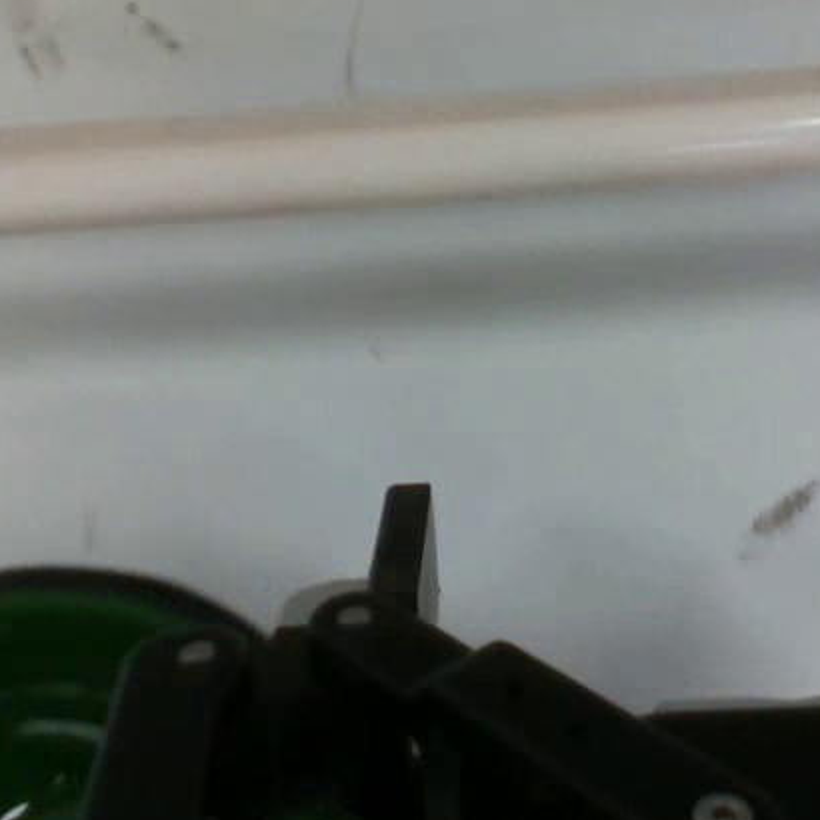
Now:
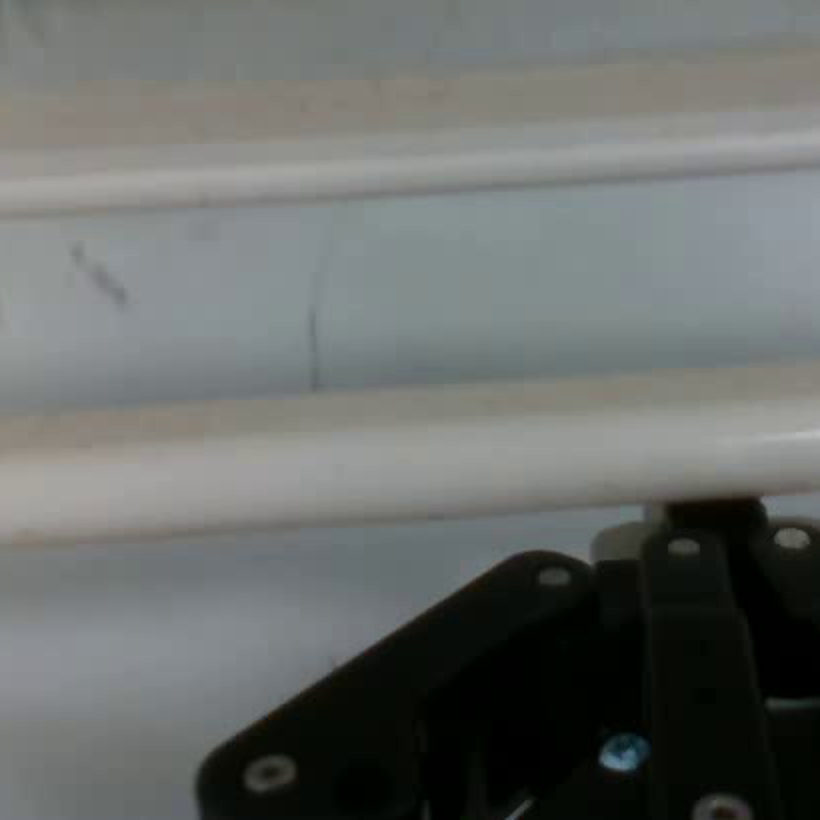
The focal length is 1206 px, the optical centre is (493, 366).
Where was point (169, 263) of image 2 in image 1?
[215, 16]
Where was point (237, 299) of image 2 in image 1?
[278, 47]
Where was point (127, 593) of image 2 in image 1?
[191, 297]
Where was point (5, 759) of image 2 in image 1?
[92, 431]
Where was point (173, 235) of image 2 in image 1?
out of view
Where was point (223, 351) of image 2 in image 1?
[267, 93]
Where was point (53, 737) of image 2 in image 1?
[133, 413]
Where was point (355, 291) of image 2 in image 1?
[387, 40]
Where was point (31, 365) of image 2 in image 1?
[94, 106]
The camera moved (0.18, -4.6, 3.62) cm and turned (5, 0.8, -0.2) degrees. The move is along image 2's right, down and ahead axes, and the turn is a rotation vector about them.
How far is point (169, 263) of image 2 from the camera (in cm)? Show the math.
In image 1: (215, 16)
Lens distortion: small
Without the rotation = (215, 16) rotated by (-5, -0.8, 0.2) degrees = (204, 126)
Shift in y = 126 - 263 = -137 px
Pixels from centre = 126 - 366 = -240 px
Depth = (focal length * move down - pixels from centre * move ahead) / shift = (1206 * (-4.6) - (-240) * 3.62) / (-137) = (-5547.6 - (-868.8)) / (-137) = -4678.8 / (-137) = 34.2 cm
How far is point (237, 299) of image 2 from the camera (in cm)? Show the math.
In image 1: (278, 47)
Lens distortion: small
Without the rotation = (278, 47) rotated by (-5, -0.8, 0.2) degrees = (266, 156)
Shift in y = 156 - 299 = -143 px
Pixels from centre = 156 - 366 = -210 px
Depth = (focal length * move down - pixels from centre * move ahead) / shift = (1206 * (-4.6) - (-210) * 3.62) / (-143) = (-5547.6 - (-760.2)) / (-143) = -4787.4 / (-143) = 33.5 cm
